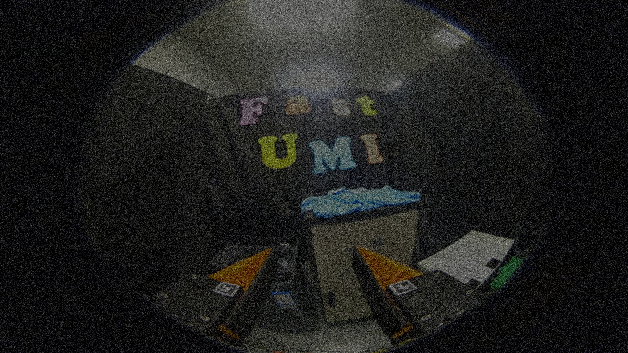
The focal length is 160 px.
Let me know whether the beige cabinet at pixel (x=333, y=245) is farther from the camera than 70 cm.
no
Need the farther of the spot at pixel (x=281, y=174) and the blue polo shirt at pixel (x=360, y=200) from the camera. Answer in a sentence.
Of the spot at pixel (x=281, y=174) and the blue polo shirt at pixel (x=360, y=200), the more remote from the camera is the spot at pixel (x=281, y=174).
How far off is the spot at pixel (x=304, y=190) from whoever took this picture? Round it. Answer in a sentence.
The spot at pixel (x=304, y=190) is at a depth of 126 cm.
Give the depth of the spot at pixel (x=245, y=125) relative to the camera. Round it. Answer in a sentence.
In this image, the depth of the spot at pixel (x=245, y=125) is roughly 119 cm.
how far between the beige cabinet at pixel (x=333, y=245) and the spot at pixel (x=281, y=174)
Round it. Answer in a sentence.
Measured point to point, the beige cabinet at pixel (x=333, y=245) and the spot at pixel (x=281, y=174) are 90 cm apart.
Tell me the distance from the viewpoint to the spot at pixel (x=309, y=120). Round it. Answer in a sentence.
From the viewpoint of this photo, the spot at pixel (x=309, y=120) is 129 cm away.
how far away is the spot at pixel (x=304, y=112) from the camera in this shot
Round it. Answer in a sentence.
The picture puts the spot at pixel (x=304, y=112) at a depth of 129 cm.
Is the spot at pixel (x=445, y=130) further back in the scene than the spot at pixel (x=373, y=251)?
yes
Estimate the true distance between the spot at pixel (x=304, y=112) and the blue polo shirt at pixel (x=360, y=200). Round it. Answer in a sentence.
Measured point to point, the spot at pixel (x=304, y=112) and the blue polo shirt at pixel (x=360, y=200) are 114 cm apart.
